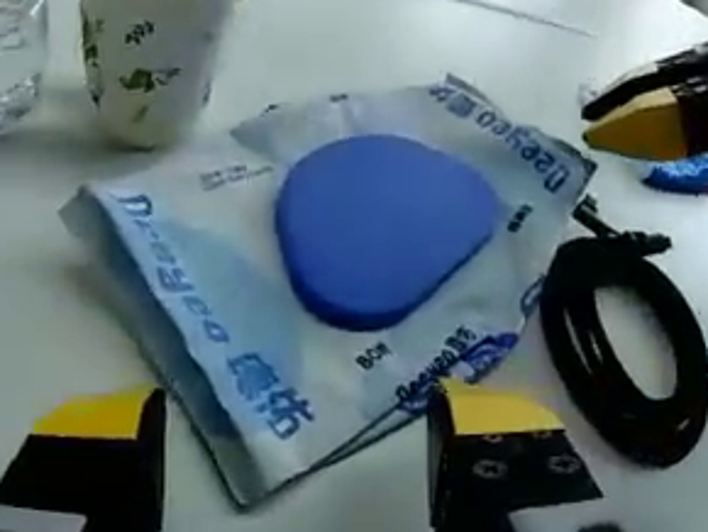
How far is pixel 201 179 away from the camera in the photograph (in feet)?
0.590

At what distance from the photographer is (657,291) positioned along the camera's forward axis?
0.230 m

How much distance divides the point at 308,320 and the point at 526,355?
8.6cm

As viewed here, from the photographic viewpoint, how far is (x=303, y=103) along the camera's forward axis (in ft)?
0.695

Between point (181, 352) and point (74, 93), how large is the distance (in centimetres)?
14.0

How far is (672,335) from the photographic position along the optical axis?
223mm

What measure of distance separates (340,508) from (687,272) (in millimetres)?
249

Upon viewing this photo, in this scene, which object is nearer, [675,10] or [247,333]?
[247,333]

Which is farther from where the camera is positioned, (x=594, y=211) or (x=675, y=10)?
(x=675, y=10)

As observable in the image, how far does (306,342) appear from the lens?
0.525 ft

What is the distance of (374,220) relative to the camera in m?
0.191

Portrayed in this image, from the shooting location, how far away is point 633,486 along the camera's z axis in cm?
16.7

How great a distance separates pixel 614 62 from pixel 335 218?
0.444 meters

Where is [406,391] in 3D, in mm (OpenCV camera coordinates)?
(17, 39, 156)

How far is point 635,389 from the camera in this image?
0.589ft

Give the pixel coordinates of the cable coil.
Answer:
(628, 347)

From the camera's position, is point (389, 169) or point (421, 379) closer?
point (421, 379)

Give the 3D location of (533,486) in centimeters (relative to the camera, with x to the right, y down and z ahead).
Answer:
(3.2, 3.9, 8.0)
